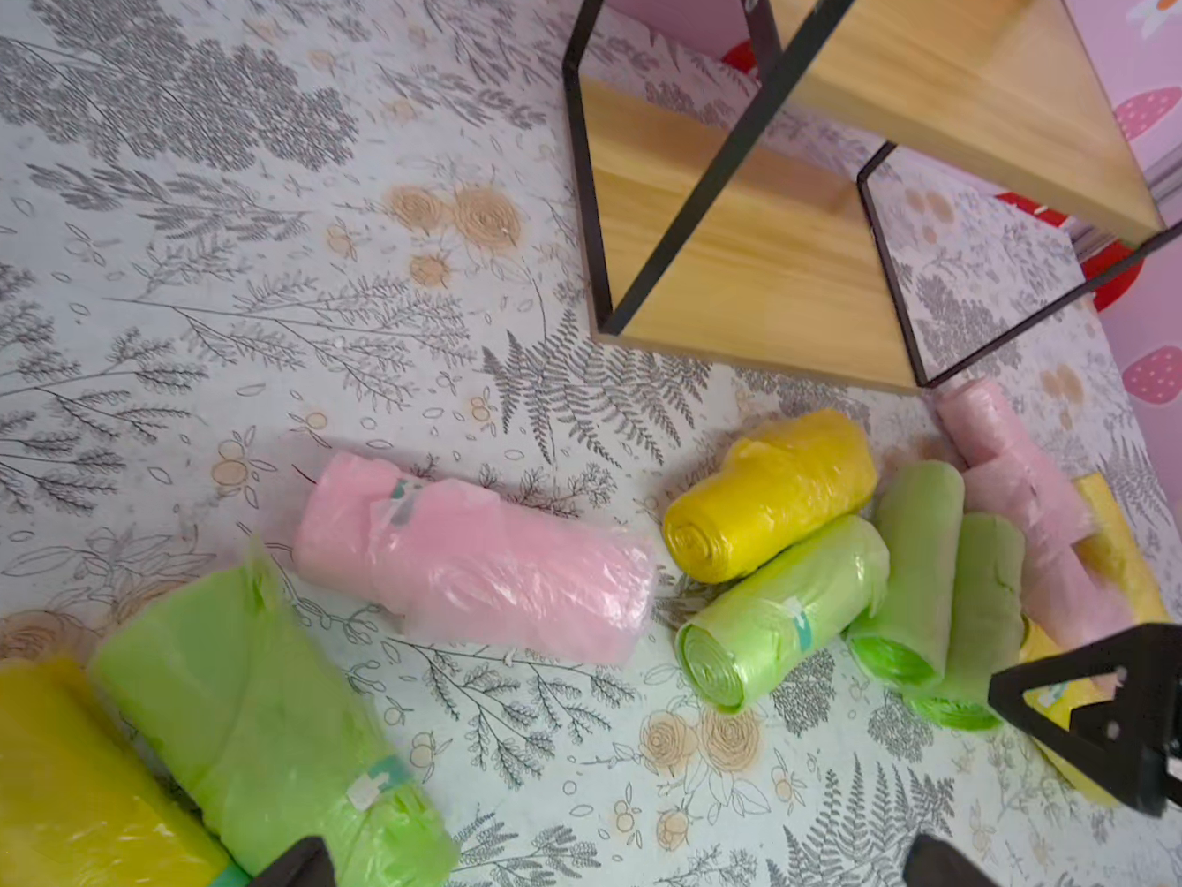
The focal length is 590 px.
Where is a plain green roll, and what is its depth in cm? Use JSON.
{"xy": [790, 607], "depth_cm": 30.4}
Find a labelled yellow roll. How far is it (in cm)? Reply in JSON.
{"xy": [1108, 552], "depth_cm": 46.2}
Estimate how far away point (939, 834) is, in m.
0.36
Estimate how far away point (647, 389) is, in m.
0.37
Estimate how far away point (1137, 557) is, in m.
0.47
